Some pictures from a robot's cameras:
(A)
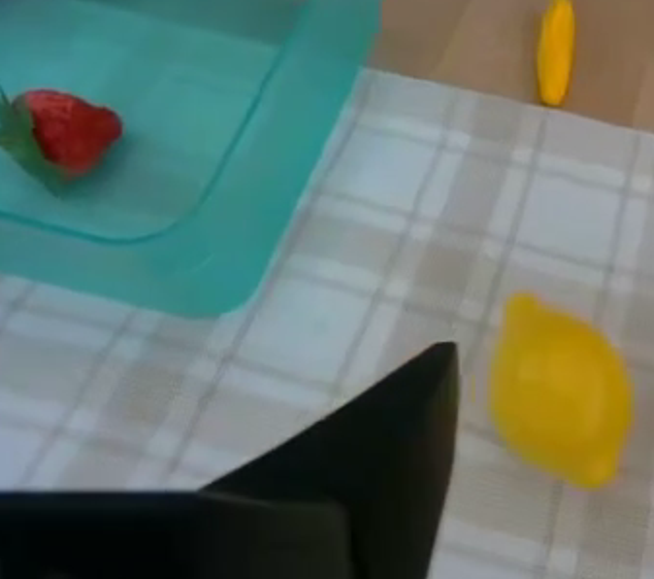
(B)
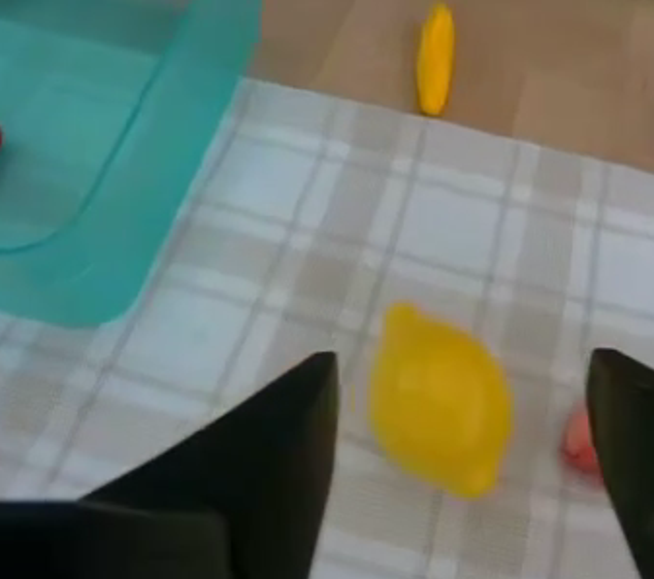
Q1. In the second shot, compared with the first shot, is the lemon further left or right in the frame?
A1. Left.

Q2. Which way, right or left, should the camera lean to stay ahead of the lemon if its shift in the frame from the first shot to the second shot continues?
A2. Left.

